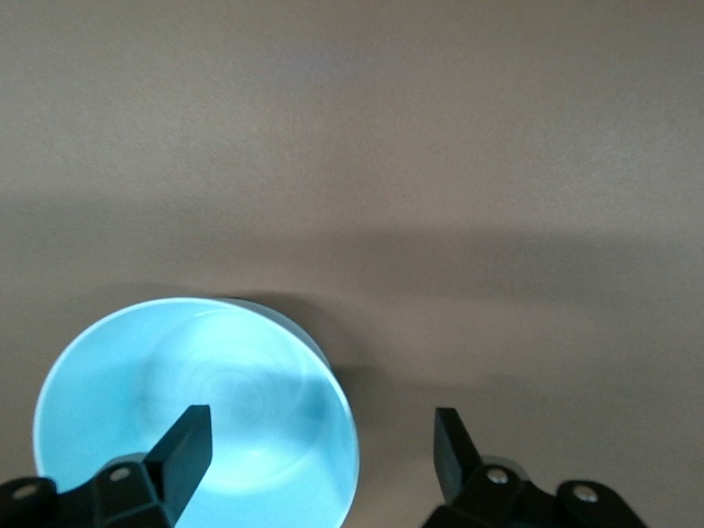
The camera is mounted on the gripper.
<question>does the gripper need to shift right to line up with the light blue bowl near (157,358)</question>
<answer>no</answer>
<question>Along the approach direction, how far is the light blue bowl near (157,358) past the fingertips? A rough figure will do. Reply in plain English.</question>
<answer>The approach depth from the fingertips to the light blue bowl near (157,358) is about 3 centimetres.</answer>
